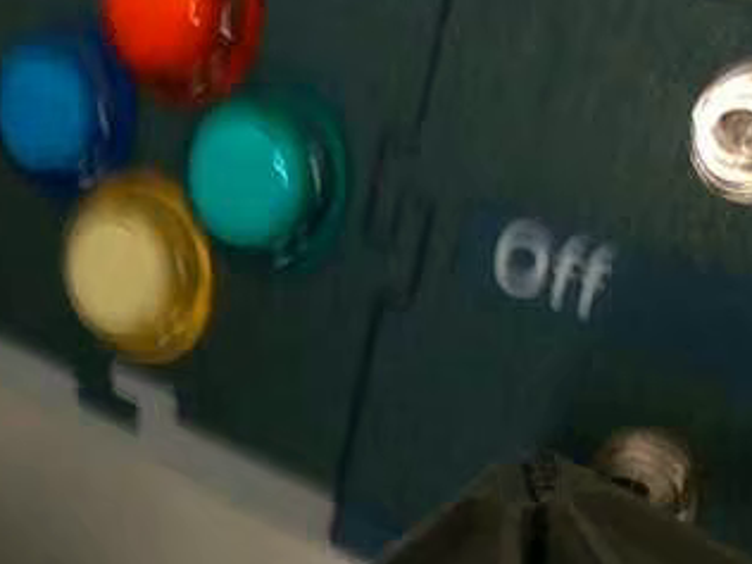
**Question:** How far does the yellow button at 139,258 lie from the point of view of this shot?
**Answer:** 17.4 cm.

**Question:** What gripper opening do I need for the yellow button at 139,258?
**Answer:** 2.6 cm.

